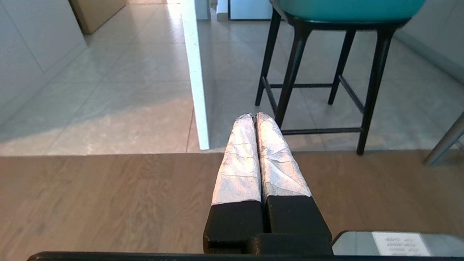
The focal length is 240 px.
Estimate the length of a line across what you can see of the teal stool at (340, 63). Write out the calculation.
Real span ~ 46.3 cm
Opposite edges: (267, 44), (382, 75)
Span in pixels = sqrt((382 - 267)**2 + (75 - 44)**2) = 119 px
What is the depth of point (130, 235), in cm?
76.6
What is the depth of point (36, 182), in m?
0.922
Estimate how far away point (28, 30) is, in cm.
132.4
